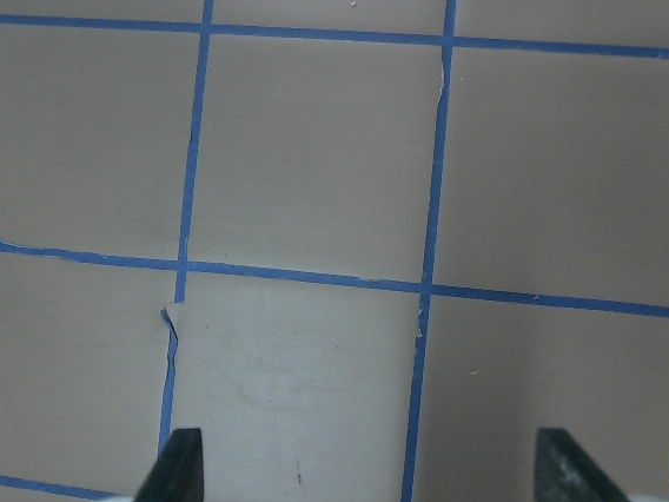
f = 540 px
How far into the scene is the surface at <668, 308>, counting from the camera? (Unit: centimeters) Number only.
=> 50.7
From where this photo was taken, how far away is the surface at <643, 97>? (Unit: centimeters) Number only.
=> 51.0
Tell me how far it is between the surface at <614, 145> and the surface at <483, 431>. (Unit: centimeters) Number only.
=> 29.5
